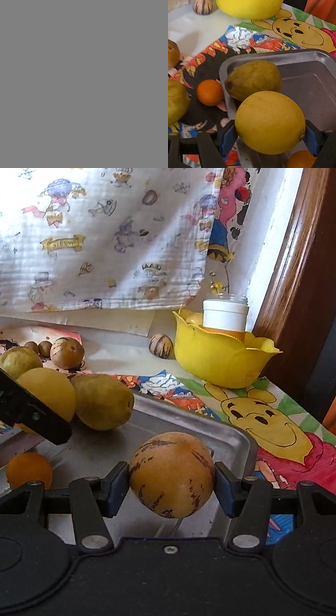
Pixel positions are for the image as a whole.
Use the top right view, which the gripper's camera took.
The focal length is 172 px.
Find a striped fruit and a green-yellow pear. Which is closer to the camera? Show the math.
Striped fruit: pixel (202, 5), depth ≈ 36.4 cm
Green-yellow pear: pixel (253, 80), depth ≈ 18.8 cm
Compare the depths: 18.8 < 36.4
Closer to the camera: green-yellow pear
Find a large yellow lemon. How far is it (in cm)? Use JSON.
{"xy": [269, 121], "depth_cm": 12.2}
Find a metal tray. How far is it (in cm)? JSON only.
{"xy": [314, 81], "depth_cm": 27.1}
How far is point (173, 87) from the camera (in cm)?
15.2
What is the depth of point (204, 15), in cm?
38.3
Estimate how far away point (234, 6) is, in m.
0.357
